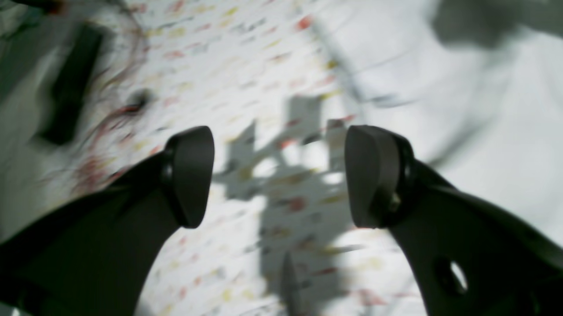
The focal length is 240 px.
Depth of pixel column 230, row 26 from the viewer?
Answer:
265 mm
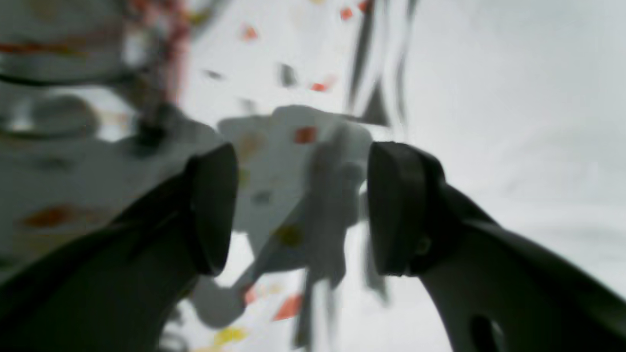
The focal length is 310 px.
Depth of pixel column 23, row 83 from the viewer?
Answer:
108 mm
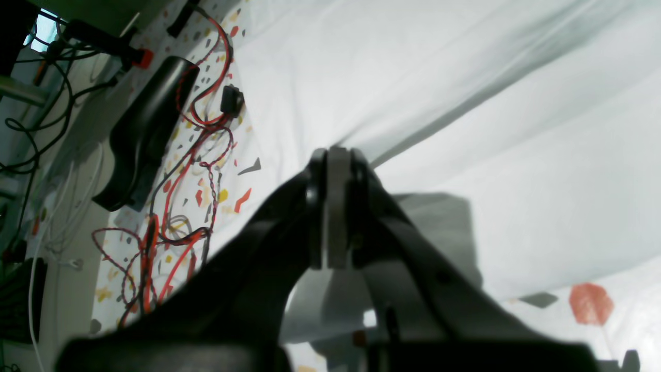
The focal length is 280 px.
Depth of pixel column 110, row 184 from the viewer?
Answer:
296 mm
